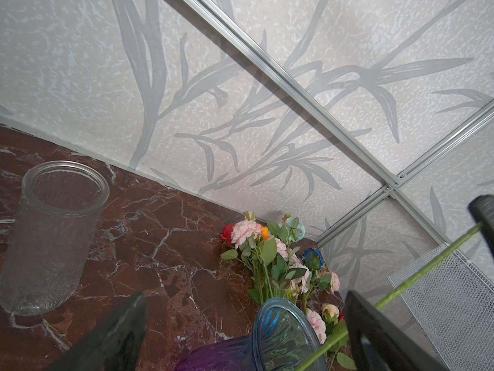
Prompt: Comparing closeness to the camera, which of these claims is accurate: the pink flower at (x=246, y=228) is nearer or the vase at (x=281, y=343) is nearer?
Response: the vase is nearer

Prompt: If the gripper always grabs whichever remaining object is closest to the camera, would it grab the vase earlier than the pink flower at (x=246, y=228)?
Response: yes

